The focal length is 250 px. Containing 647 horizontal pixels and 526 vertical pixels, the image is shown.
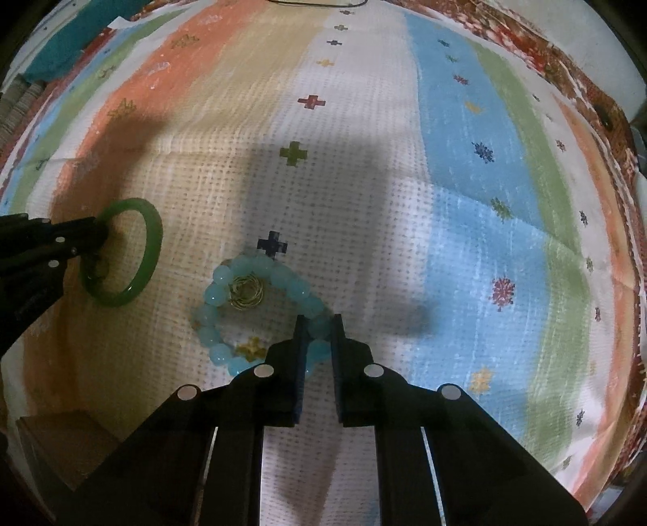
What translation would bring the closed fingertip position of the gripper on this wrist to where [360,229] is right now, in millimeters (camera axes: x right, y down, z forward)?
(19, -55, 1)

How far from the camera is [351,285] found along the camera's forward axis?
124 millimetres

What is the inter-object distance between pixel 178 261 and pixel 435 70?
289mm

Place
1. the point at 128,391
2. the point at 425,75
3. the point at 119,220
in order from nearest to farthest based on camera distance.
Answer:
the point at 128,391
the point at 119,220
the point at 425,75

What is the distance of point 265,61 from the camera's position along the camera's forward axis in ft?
0.535

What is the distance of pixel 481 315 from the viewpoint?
124 millimetres

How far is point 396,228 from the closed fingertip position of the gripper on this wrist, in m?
0.069

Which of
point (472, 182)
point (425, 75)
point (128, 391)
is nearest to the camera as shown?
point (128, 391)

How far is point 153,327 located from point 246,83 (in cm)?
18.8

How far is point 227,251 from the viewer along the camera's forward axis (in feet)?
0.407

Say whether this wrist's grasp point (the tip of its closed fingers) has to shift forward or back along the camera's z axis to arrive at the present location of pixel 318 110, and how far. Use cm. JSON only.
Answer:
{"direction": "forward", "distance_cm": 2.0}

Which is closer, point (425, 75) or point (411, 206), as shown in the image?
point (411, 206)

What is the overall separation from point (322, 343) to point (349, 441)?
2.20 inches

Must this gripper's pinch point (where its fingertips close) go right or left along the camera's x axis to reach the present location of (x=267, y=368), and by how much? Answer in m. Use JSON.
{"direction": "left", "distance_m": 0.020}

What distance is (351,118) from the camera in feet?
0.489

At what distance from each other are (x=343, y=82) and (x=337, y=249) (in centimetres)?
14.2

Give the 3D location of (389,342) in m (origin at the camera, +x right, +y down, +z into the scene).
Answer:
(0.034, 0.039, 0.118)

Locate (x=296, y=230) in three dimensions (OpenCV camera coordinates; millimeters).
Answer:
(-14, -18, 129)

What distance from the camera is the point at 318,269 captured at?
0.410 ft

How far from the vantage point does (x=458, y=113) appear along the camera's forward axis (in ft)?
0.540

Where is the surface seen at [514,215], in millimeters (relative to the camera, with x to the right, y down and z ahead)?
(143, -37, 142)

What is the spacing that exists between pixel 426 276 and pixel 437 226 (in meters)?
0.031

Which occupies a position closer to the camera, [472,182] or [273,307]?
[273,307]

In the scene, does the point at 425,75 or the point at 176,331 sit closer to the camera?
the point at 176,331

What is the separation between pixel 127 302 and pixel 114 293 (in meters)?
0.014

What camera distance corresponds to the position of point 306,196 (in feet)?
0.437

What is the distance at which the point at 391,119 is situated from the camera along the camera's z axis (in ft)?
0.500
